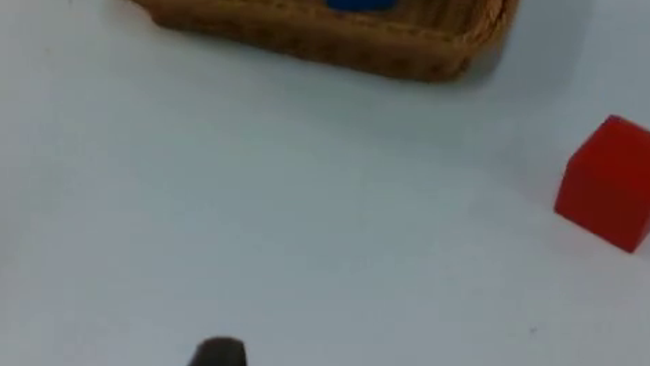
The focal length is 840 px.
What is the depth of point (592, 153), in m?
0.456
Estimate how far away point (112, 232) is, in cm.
49.2
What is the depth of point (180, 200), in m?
0.507
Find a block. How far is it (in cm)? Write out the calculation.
Position in the image: (623, 178)
Edge pixels: (595, 232), (645, 131)
Size in the image = √((645 − 595)² + (232 − 131)²) = 113 px
Physical size ≈ 6.2 cm
Depth = focal length × physical size ÷ size in the image = 840 × 6.2 ÷ 113 = 46.1 cm
